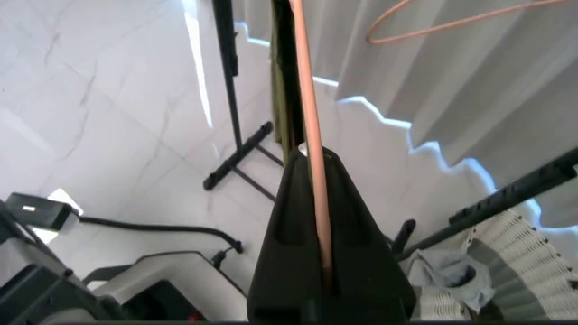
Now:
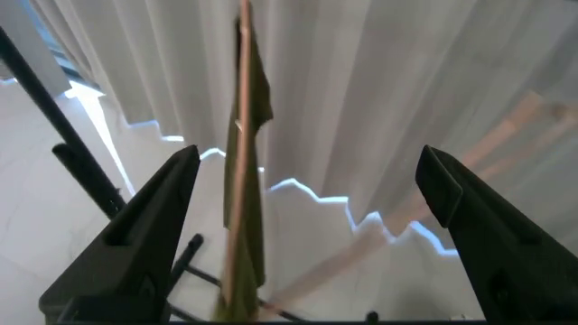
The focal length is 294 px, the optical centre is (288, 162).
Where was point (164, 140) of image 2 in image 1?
[249, 41]
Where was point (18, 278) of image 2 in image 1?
[128, 124]
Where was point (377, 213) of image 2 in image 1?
[436, 143]
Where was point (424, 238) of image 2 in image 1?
[477, 174]
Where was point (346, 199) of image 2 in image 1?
[409, 125]
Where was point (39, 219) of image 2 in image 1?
[144, 85]
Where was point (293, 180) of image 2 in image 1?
[362, 98]
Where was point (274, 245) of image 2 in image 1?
[334, 147]
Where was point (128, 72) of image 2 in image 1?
out of view
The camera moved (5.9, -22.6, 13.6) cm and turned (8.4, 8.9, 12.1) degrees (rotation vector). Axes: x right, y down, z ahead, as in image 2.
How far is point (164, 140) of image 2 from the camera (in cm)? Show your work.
Same point in image 1: (249, 41)
Lens distortion: small
With the camera's turn undone = (249, 41) rotated by (-8.4, -8.9, -12.1) degrees = (184, 100)
Parallax in y = 100 - 140 = -40 px
Pixels from centre = 100 - 162 = -62 px
Depth = (focal length * move down - pixels from centre * move ahead) / parallax = (294 * (-22.6) - (-62) * 13.6) / (-40) = (-6644.4 - (-843.2)) / (-40) = -5801.2 / (-40) = 145.0 cm
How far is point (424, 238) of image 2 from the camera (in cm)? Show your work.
Same point in image 1: (477, 174)
Lens distortion: small
With the camera's turn undone = (477, 174) rotated by (-8.4, -8.9, -12.1) degrees = (422, 182)
Parallax in y = 182 - 238 = -56 px
Pixels from centre = 182 - 162 = 20 px
Depth = (focal length * move down - pixels from centre * move ahead) / parallax = (294 * (-22.6) - 20 * 13.6) / (-56) = (-6644.4 - 272) / (-56) = -6916.4 / (-56) = 123.5 cm
